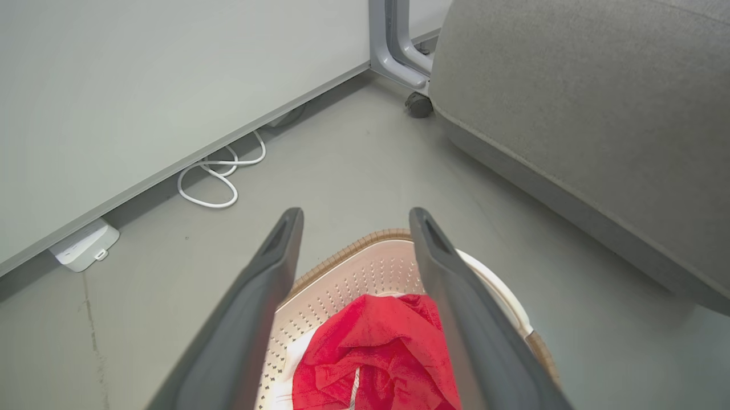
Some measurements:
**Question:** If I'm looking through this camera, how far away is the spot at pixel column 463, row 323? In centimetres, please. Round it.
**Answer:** Roughly 6 cm.

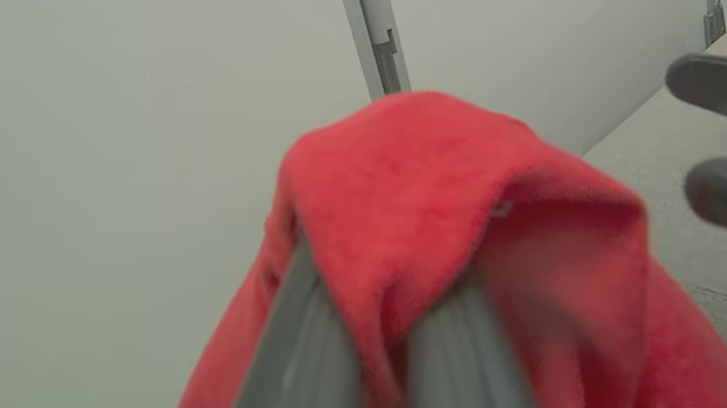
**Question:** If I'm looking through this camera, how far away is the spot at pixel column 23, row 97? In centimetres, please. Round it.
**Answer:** Roughly 50 cm.

